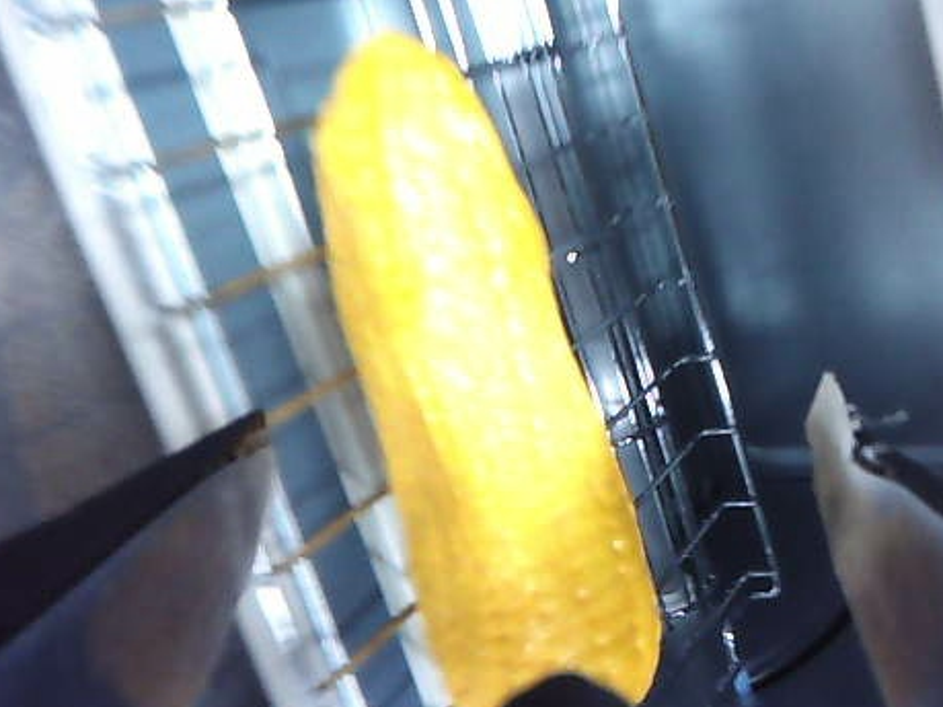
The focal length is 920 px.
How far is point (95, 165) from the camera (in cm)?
18.9
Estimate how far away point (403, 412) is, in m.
0.170
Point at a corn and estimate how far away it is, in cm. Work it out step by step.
Location: (504, 475)
Edges: (384, 36), (556, 670)
Size in the image = sqrt((556 - 384)**2 + (670 - 36)**2) = 657 px
Actual size ~ 12.2 cm
Depth = focal length * actual size / size in the image = 920 * 12.2 / 657 = 17.1 cm
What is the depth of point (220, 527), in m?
0.099
